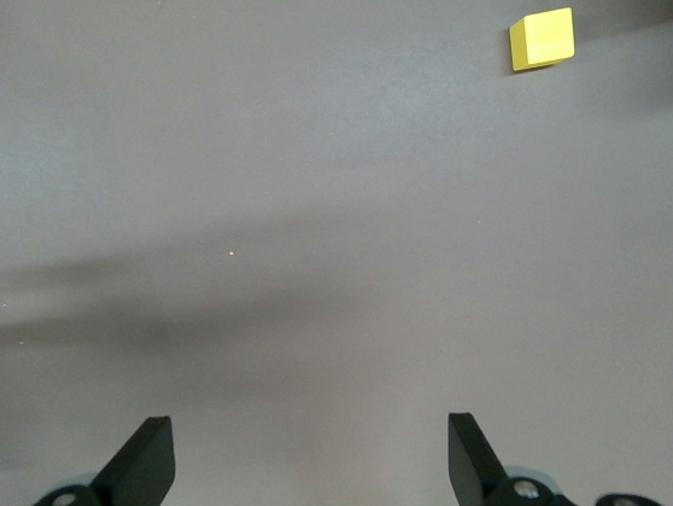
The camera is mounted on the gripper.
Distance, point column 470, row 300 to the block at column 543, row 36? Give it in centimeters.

I get 31 centimeters.

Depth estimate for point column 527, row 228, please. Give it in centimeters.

57 centimeters or so.

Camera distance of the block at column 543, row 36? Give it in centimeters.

Around 49 centimeters.

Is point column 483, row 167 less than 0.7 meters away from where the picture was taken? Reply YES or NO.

YES.

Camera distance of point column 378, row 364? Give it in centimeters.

Approximately 61 centimeters.

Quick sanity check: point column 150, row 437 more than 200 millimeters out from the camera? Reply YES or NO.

NO.

